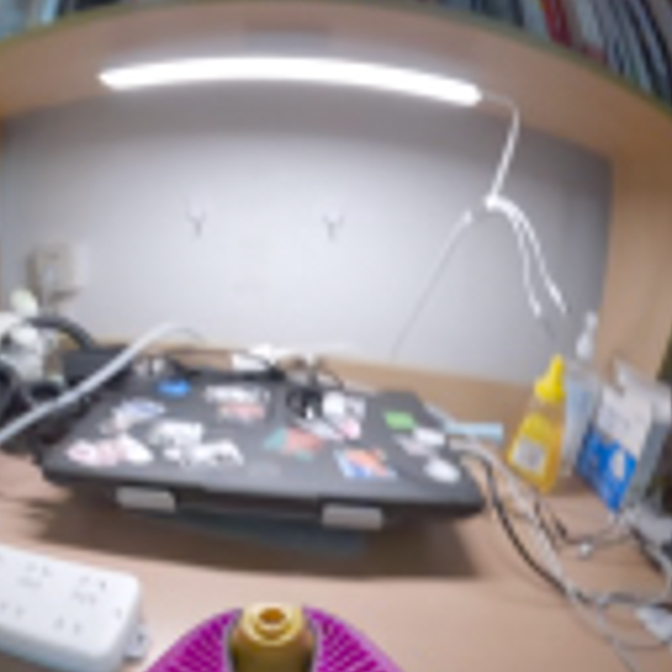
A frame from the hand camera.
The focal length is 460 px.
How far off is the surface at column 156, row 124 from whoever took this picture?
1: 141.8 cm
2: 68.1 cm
2

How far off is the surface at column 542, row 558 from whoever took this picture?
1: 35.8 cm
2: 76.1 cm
1

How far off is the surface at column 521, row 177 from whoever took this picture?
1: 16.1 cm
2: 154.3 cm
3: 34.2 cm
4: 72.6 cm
4

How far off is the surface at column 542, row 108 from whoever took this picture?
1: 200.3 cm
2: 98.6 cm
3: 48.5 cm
3

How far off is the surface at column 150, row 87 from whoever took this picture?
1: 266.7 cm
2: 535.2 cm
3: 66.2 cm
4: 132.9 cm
3

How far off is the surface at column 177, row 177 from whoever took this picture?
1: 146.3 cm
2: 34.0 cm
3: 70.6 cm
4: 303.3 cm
3

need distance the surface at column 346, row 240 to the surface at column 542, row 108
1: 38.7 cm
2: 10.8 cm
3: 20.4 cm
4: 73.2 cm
1

